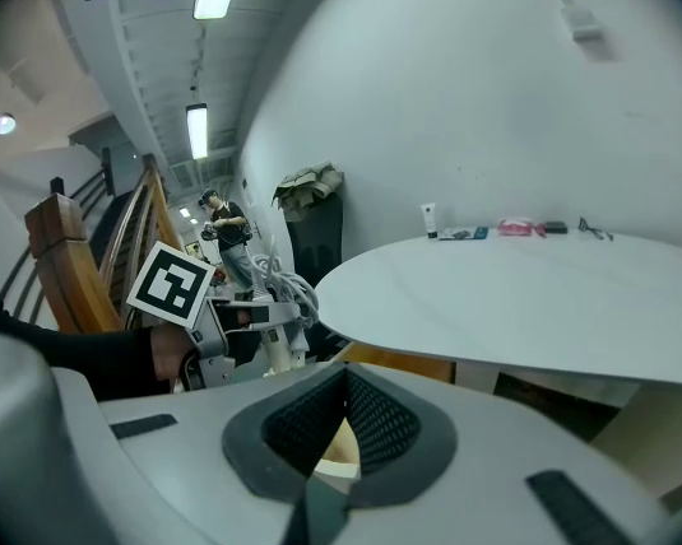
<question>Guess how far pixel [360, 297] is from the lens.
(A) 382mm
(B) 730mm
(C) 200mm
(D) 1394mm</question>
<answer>(A)</answer>
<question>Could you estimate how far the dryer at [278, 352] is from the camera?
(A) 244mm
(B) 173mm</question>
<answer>(A)</answer>
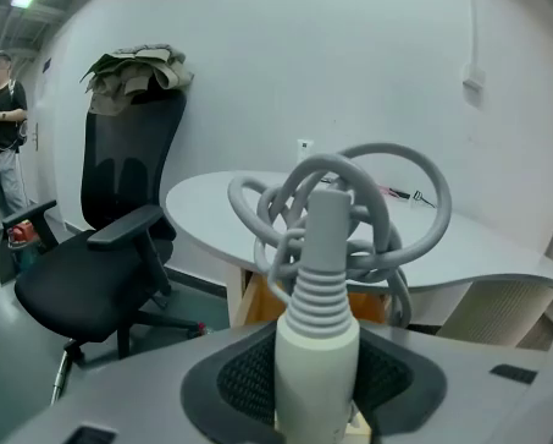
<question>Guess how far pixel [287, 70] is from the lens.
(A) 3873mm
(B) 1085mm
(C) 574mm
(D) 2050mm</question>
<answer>(C)</answer>
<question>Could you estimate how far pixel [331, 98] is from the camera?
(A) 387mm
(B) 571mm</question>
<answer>(B)</answer>
